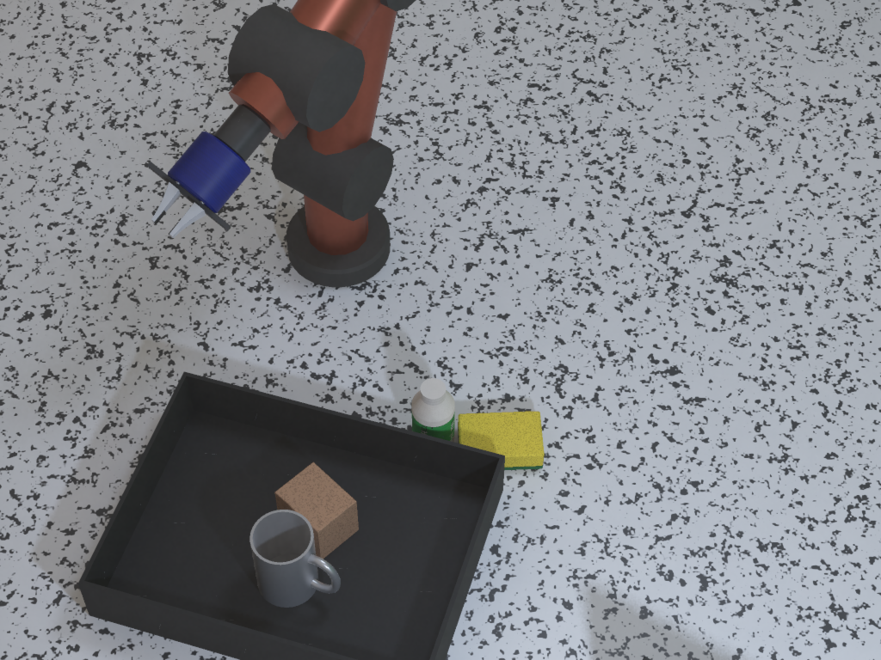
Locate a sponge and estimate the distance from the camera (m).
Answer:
(505,436), 2.023 m

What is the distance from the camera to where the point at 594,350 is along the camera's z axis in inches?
84.26

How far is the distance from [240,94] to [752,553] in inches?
30.89

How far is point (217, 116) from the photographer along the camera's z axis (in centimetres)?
238.8

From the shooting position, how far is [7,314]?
2175 millimetres

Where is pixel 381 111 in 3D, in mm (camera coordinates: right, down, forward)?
(-83, -309, 2394)

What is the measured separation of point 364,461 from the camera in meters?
2.036

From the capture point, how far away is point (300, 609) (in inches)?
75.42

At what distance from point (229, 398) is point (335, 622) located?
31.0cm

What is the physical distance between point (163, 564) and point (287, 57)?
598 millimetres

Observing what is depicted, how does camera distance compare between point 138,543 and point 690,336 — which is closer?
point 138,543

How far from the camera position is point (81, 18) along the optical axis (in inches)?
98.80

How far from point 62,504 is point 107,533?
0.135m

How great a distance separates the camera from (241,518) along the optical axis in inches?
78.25

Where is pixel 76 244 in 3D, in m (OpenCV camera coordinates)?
(-0.483, -0.113, 2.245)

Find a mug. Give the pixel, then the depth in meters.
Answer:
[286, 545], 1.938 meters

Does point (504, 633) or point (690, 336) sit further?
point (690, 336)

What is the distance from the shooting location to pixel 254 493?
6.589 feet

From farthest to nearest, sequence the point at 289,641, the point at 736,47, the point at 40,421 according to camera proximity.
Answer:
the point at 736,47 → the point at 40,421 → the point at 289,641
